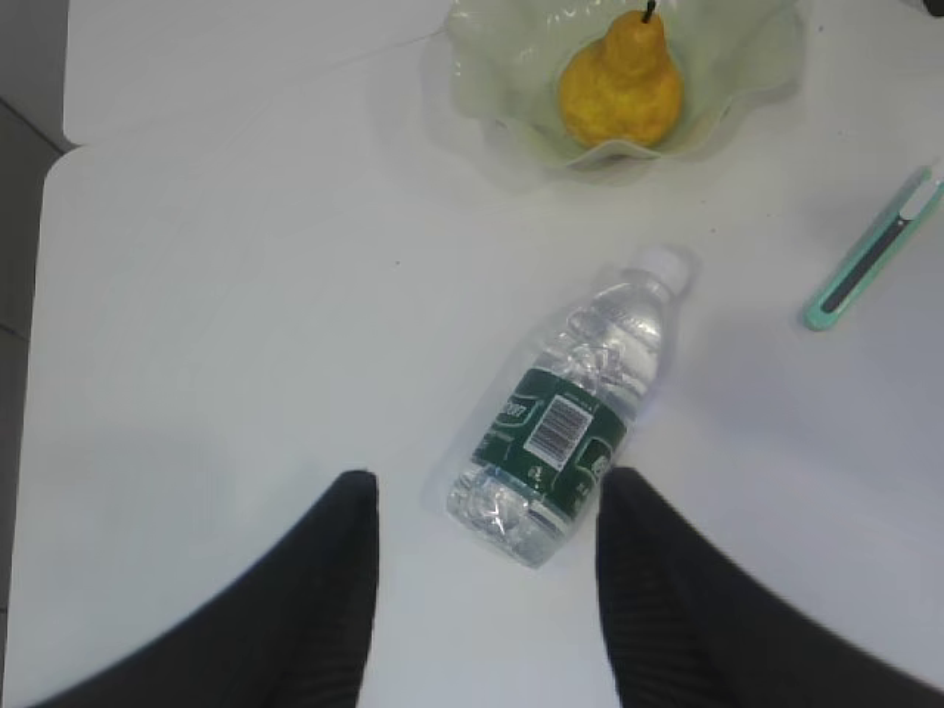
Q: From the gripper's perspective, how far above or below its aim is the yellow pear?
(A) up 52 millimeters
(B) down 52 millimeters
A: (A)
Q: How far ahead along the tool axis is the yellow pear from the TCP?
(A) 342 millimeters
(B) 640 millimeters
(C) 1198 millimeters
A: (A)
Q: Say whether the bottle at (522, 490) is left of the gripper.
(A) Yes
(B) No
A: (B)
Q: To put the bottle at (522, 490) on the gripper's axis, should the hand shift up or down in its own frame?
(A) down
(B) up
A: (A)
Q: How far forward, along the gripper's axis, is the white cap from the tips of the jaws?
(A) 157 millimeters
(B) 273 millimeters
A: (B)
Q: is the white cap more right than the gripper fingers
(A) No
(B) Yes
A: (B)
